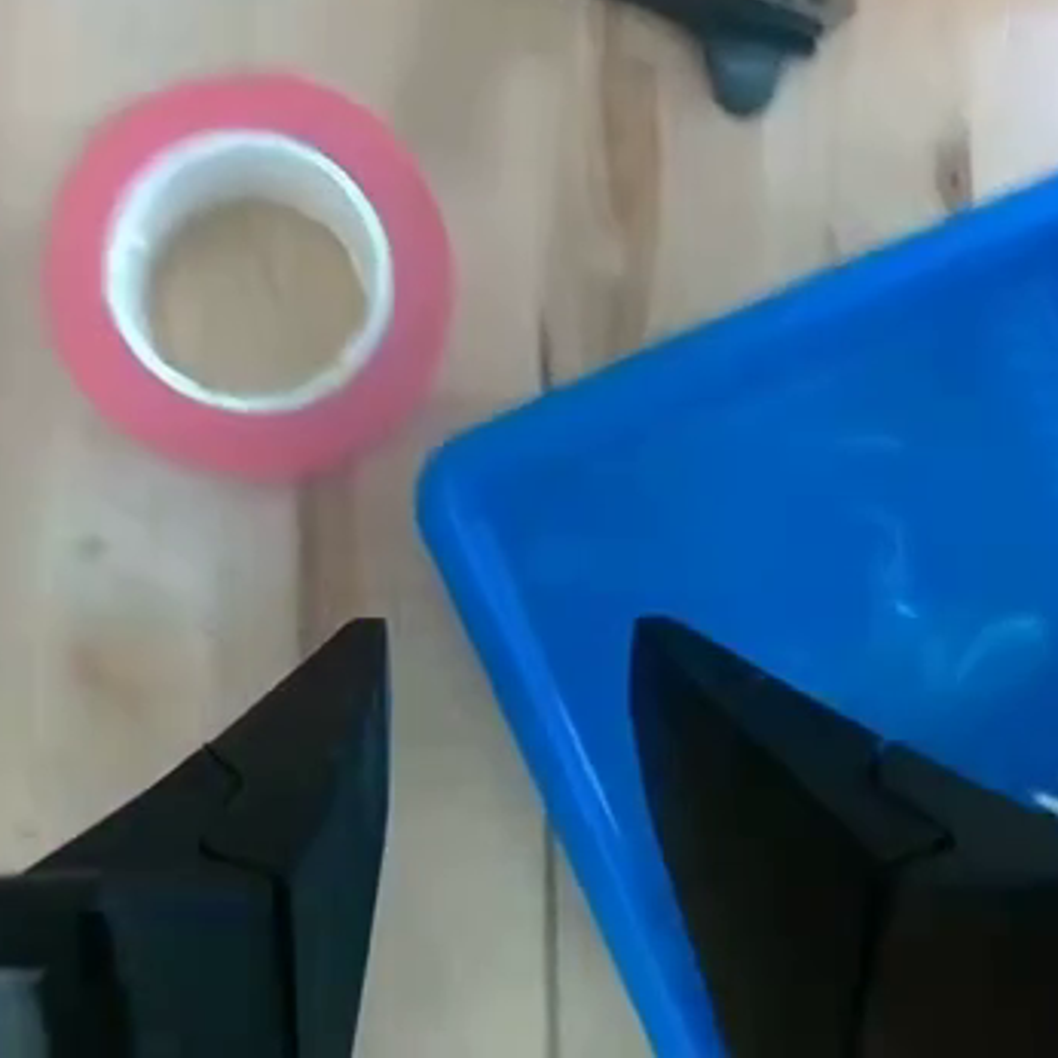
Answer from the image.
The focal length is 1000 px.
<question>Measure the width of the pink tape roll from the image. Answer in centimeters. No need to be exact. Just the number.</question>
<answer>6</answer>
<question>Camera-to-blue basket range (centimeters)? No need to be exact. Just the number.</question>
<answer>19</answer>
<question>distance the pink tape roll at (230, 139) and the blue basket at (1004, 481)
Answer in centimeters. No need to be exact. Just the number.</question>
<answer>16</answer>
